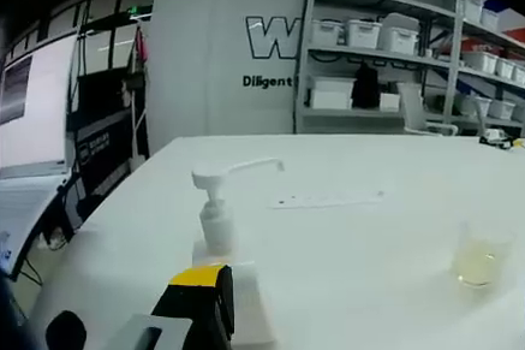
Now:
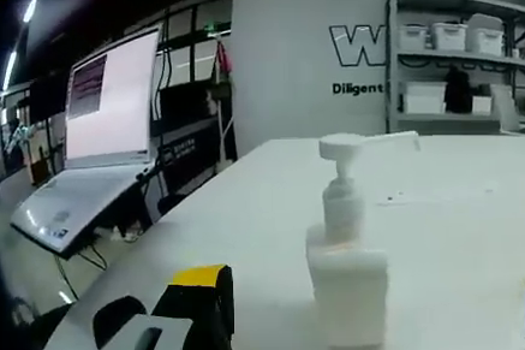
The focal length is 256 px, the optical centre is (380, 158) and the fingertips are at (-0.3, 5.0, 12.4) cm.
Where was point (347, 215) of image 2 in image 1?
[219, 235]
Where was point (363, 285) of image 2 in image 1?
[240, 292]
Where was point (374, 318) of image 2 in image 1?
[257, 320]
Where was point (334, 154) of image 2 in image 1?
[204, 184]
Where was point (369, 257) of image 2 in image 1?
[242, 269]
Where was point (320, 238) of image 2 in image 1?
[203, 252]
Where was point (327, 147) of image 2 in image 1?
[198, 178]
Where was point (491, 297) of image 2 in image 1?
[376, 299]
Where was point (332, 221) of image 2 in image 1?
[209, 239]
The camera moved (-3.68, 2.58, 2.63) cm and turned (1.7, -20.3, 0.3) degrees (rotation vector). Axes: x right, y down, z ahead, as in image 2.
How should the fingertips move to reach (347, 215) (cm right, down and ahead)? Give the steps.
Match in image 1: (219, 235)
Lens distortion: too large to triangulate
Depth by eye ≈ 16.9 cm
Right of the camera = (x - centre x) * depth / focal length = (347 - 380) * 16.9 / 256 = -2.2 cm
Down from the camera = (y - centre y) * depth / focal length = (215 - 158) * 16.9 / 256 = 3.8 cm
From the fingertips = (right, down, depth) - fingertips = (-2.2, 3.8, 16.9) - (-0.3, 5.0, 12.4) = (-1.9, -1.2, 4.5) cm
Between the fingers? no
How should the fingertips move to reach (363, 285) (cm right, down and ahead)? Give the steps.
Match in image 1: (240, 292)
Lens distortion: too large to triangulate
Depth by eye ≈ 16.2 cm
Right of the camera ≈ -1.2 cm
Down from the camera ≈ 8.8 cm
From the fingertips = (right, down, depth) - fingertips = (-1.2, 8.8, 16.2) - (-0.3, 5.0, 12.4) = (-0.9, 3.8, 3.8) cm
Between the fingers? no
